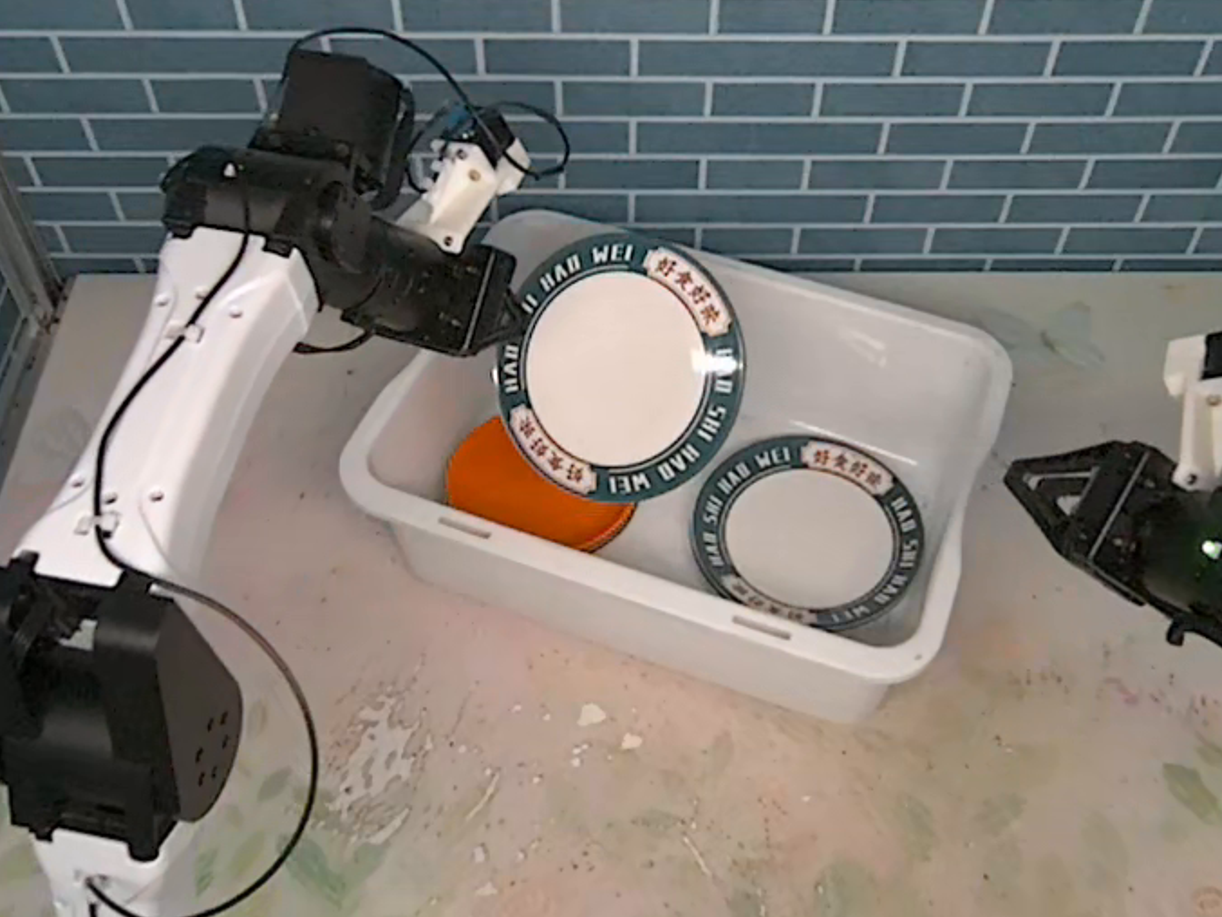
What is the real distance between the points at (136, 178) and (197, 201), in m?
0.610
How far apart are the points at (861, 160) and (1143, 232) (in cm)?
28.3
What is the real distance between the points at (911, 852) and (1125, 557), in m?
0.336
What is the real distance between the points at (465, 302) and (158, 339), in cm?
22.1
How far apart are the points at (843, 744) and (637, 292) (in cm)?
35.4
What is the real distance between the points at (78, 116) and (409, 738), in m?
0.605
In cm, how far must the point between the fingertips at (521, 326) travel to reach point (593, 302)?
5.1
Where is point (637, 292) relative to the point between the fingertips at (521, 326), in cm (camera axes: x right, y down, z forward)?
7.6, -2.5, 3.5
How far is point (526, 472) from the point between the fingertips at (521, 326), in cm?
9.6
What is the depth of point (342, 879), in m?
0.884
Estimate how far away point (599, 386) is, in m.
1.146
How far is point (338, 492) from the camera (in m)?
0.916
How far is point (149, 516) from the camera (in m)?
0.535
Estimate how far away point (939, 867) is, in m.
0.892
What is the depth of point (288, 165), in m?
0.634
